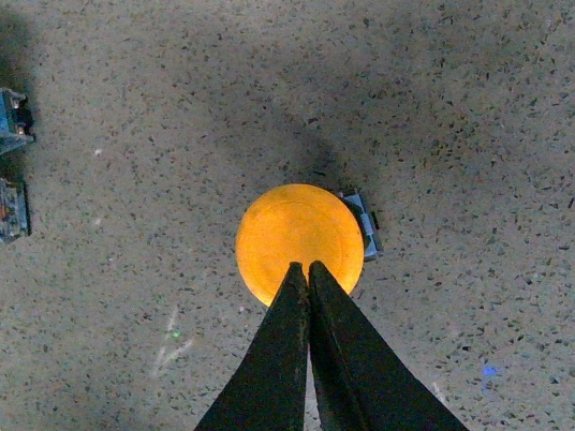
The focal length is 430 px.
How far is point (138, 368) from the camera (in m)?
0.21
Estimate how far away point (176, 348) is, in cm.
20.5
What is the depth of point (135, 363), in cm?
21.2
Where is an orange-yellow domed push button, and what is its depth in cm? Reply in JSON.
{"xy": [299, 222], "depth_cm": 11.5}
